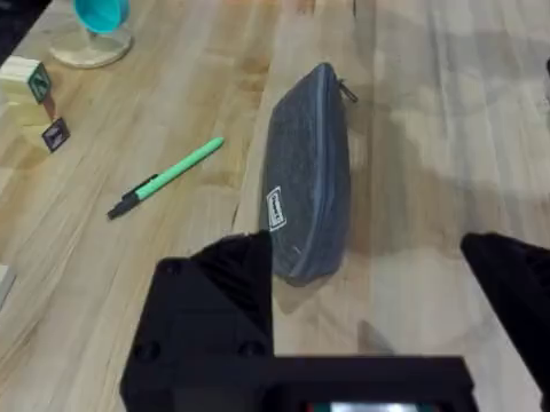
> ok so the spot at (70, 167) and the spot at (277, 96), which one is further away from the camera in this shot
The spot at (277, 96)
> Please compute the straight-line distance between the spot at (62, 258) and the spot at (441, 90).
48.2 cm
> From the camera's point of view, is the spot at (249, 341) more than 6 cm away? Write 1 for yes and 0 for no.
1
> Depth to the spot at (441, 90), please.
54.2 cm
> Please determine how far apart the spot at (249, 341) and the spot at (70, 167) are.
38.8 cm
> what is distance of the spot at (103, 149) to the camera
44.7 cm
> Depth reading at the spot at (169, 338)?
11.2 cm
